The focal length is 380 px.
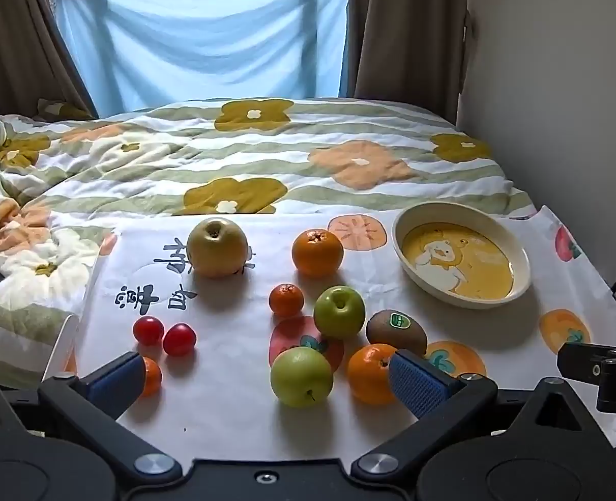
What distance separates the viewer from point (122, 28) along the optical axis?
131.9cm

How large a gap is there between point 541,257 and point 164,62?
1618mm

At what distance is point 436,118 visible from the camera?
55.05 inches

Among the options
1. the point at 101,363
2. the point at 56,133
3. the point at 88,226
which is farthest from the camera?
the point at 56,133

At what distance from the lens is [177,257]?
0.47m

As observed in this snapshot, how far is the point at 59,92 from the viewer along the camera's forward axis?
4.509 ft

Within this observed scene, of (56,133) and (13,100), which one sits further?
(13,100)

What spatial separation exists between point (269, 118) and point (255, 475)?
1297mm

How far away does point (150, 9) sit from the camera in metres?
1.30

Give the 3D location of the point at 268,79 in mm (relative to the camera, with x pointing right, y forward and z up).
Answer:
(-163, 1607, 781)

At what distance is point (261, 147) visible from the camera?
109.3 cm

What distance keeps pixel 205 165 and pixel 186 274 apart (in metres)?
0.67

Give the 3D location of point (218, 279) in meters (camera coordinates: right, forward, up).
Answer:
(-0.106, 0.440, -0.034)

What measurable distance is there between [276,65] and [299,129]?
584 mm

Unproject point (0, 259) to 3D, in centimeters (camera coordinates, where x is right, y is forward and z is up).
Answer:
(-74.5, 70.3, -1.2)

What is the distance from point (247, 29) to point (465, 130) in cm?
104.3

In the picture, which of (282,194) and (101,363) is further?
(282,194)

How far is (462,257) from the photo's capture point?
48.6 cm

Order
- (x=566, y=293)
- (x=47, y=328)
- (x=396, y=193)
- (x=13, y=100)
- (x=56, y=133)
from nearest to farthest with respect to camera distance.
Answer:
(x=566, y=293) → (x=47, y=328) → (x=396, y=193) → (x=56, y=133) → (x=13, y=100)

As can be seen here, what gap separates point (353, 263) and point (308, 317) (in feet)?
0.34

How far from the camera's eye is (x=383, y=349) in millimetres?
326

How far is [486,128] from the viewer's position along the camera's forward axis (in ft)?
4.46

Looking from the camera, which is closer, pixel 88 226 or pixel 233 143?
pixel 88 226
